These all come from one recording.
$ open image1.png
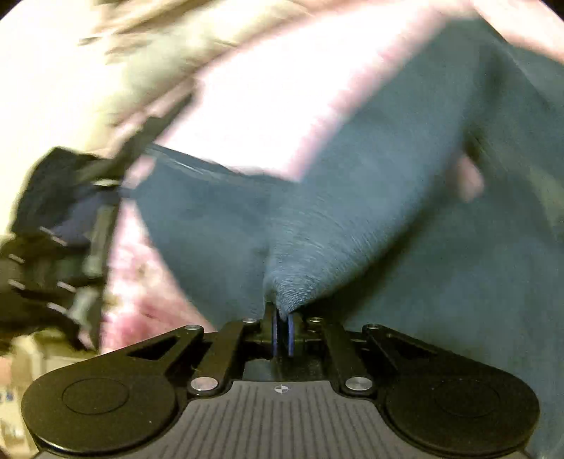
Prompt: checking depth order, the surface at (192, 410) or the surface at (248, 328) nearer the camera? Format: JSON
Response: {"value": "surface at (192, 410)"}

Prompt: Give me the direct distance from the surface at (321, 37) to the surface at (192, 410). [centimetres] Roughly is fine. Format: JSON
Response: {"value_cm": 52}

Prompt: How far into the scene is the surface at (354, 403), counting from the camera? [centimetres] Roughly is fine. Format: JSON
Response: {"value_cm": 5}

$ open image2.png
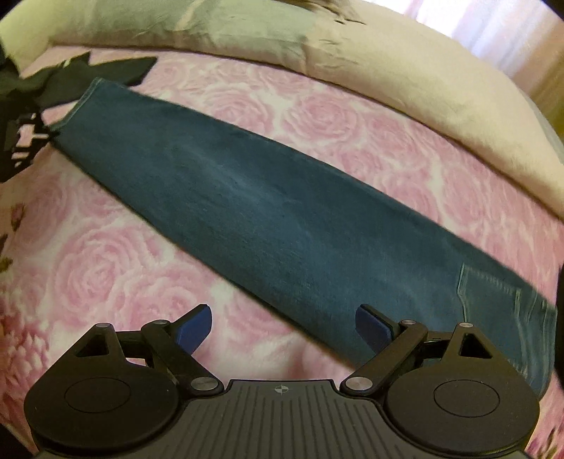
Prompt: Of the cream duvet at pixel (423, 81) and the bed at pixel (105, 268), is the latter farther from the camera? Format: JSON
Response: {"value": false}

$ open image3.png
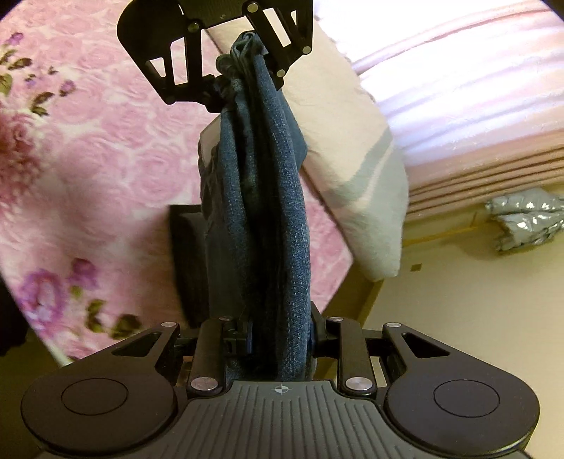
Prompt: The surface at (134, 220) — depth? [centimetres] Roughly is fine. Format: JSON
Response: {"value_cm": 42}

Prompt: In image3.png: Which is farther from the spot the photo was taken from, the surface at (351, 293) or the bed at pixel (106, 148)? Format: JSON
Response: {"value": "surface at (351, 293)"}

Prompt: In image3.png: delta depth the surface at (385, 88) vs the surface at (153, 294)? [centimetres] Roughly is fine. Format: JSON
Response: {"value_cm": 109}

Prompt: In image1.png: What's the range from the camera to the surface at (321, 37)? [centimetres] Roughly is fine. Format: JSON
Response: {"value_cm": 36}

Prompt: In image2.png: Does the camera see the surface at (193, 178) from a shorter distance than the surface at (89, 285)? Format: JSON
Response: {"value": false}

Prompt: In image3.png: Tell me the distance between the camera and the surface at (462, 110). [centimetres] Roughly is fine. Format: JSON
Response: {"value_cm": 128}

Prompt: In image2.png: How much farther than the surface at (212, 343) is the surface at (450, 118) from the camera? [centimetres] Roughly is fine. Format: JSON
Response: {"value_cm": 15}

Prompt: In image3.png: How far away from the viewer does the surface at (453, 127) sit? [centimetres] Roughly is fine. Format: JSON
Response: {"value_cm": 140}

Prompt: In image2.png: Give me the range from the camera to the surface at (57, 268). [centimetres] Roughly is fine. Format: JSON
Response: {"value_cm": 22}

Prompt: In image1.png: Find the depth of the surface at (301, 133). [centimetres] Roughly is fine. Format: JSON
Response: {"value_cm": 31}

